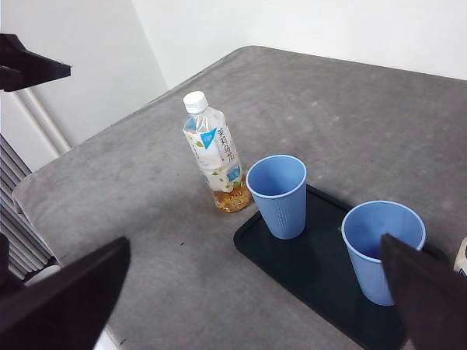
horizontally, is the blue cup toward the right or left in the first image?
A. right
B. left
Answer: A
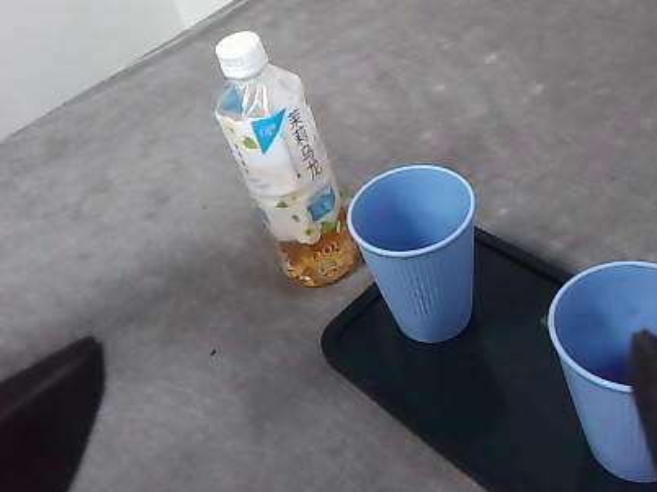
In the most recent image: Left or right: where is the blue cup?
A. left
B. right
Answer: B
